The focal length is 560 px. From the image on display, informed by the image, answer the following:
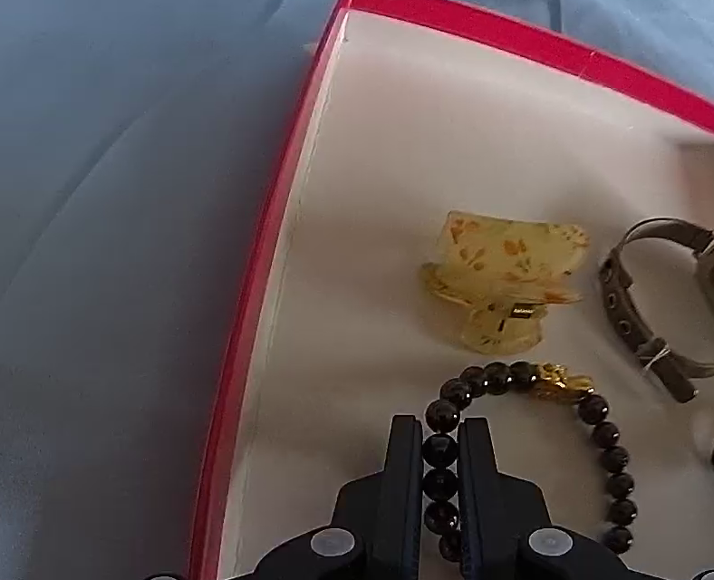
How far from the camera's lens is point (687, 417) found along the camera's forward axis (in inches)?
5.75

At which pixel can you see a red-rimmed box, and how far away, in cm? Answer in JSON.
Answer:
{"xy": [557, 44], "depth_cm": 19.0}

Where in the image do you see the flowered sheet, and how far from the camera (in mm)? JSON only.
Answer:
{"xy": [101, 58], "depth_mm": 188}

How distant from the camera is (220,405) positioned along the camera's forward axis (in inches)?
3.94

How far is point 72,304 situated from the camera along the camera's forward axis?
0.404ft

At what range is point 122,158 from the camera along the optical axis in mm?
148

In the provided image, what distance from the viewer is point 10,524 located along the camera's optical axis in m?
0.10

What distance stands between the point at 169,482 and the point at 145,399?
1.9 centimetres

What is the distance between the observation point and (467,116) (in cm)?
18.9

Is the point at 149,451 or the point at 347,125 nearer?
the point at 149,451

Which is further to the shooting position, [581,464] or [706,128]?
[706,128]

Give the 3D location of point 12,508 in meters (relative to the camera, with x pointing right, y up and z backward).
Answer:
(-0.076, -0.046, -0.097)

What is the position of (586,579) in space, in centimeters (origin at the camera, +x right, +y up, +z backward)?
(2.9, -3.9, -6.2)

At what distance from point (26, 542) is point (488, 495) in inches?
3.76

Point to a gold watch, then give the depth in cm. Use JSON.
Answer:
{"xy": [692, 300], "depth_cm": 16.9}

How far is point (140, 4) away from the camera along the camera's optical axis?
0.687 feet

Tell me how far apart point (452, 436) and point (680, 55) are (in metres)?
0.24

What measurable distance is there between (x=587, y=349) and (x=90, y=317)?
0.441 ft

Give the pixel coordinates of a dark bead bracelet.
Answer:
(612, 468)

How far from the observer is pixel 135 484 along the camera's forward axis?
0.355 feet

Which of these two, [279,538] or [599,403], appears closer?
[279,538]
